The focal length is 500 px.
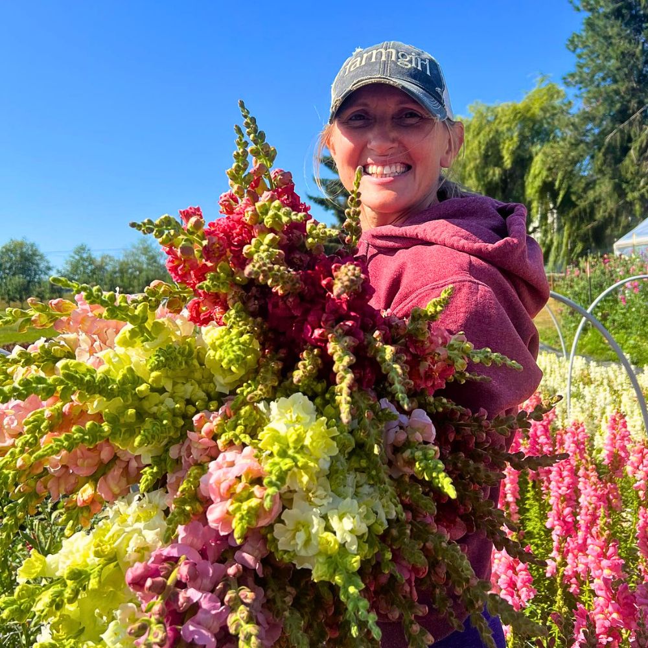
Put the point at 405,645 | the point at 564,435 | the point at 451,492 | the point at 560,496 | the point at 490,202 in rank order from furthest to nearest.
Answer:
the point at 564,435, the point at 560,496, the point at 490,202, the point at 405,645, the point at 451,492

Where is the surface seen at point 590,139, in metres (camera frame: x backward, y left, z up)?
(-18.66, -10.00, 6.91)

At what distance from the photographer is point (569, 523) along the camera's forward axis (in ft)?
7.50

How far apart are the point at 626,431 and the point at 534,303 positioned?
6.84 feet

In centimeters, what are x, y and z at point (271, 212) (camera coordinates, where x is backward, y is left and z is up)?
(-67, 7, 15)

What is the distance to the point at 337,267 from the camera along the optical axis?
68cm

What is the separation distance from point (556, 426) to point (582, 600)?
1.83m

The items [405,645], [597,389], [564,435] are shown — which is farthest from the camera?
[597,389]

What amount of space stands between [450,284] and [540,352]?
7.47 metres

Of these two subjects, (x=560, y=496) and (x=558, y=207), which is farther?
(x=558, y=207)

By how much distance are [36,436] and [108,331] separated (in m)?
0.19

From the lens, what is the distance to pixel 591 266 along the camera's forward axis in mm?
12398

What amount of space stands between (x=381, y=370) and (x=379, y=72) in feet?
2.60

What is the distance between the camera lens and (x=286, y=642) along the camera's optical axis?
656mm

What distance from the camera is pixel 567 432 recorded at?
2693 mm

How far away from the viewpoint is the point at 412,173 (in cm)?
124

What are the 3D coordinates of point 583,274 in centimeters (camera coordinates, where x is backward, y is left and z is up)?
(-1168, -609, 116)

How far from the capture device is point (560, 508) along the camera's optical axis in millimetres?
2295

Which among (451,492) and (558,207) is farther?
(558,207)

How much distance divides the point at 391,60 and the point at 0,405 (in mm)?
1069

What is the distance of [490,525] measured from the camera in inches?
30.0

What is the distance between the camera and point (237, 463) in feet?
2.04

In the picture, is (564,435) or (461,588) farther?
(564,435)
